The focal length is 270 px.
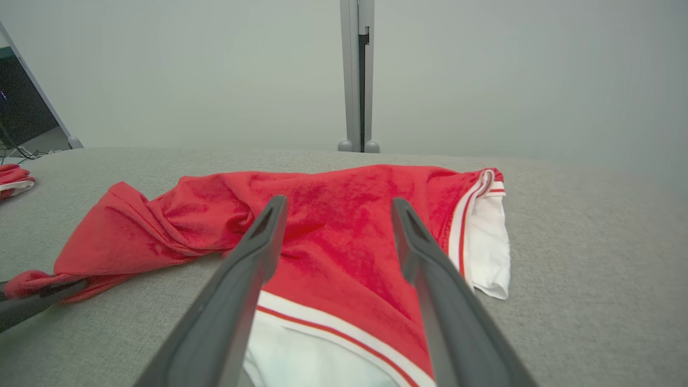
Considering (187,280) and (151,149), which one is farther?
(151,149)

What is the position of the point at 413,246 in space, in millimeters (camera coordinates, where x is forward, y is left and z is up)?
(81, -22, -17)

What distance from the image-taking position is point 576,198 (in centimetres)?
28.4

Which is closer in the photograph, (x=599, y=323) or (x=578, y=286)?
(x=599, y=323)

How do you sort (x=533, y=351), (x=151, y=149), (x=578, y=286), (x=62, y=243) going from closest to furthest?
(x=533, y=351), (x=578, y=286), (x=62, y=243), (x=151, y=149)

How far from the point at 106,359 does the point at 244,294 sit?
191 mm

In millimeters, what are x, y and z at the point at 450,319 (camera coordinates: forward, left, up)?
(62, -26, -31)

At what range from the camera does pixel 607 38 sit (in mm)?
460

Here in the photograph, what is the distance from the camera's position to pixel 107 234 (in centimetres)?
19.9

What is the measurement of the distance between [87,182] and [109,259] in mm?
261

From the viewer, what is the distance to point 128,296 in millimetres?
206

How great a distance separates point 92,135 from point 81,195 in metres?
0.763

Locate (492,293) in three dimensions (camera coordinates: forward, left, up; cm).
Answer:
(19.4, -11.2, -7.8)

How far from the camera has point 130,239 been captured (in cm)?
20.4

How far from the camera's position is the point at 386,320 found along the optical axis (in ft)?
0.531

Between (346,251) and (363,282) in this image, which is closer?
(363,282)

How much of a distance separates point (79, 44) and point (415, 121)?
0.919 m

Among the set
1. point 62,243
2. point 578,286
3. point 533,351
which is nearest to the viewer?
point 533,351

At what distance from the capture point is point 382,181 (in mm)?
249

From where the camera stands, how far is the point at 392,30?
0.532 metres

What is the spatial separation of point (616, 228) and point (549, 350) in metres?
0.170

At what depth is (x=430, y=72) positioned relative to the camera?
1.847 ft

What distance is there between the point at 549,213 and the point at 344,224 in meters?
0.213
